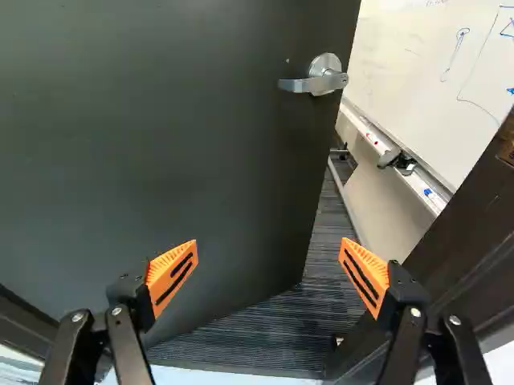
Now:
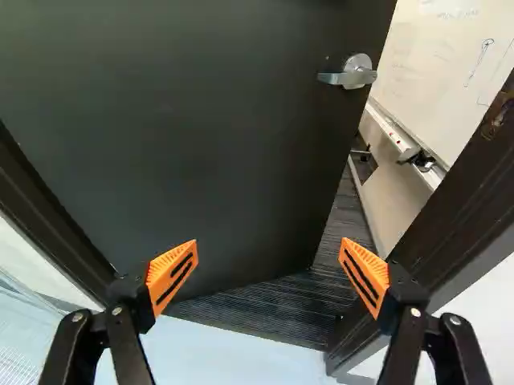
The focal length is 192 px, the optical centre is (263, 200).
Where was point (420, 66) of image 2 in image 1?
[390, 62]
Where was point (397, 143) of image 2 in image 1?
[375, 144]
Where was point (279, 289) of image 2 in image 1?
[268, 313]
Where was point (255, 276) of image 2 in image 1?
[240, 303]
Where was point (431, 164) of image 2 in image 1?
[413, 166]
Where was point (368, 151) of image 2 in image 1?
[345, 149]
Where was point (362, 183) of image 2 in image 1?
[344, 183]
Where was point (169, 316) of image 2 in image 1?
hidden
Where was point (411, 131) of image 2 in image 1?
[387, 130]
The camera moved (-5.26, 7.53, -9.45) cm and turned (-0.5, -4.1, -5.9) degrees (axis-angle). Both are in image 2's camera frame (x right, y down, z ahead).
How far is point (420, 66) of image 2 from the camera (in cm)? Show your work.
Same point in image 1: (390, 62)
Lens distortion: small
With the camera's turn undone = (390, 62) rotated by (0.5, 4.1, 5.9) degrees = (426, 67)
Parallax in x = 426 - 420 = 6 px, too small to triangulate
Depth ~ 97.2 cm
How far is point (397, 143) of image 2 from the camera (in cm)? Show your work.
Same point in image 1: (375, 144)
Lens distortion: small
With the camera's turn undone = (375, 144) rotated by (0.5, 4.1, 5.9) degrees = (400, 153)
Parallax in y = 153 - 143 = 10 px
Pixels from centre = 153 - 200 = -47 px
Depth = (focal length * move down - pixels from centre * move ahead) / parallax = (192 * 7.53 - (-47) * (-9.45)) / 10 = (1445.76 - 444.15) / 10 = 1001.61 / 10 = 100.2 cm
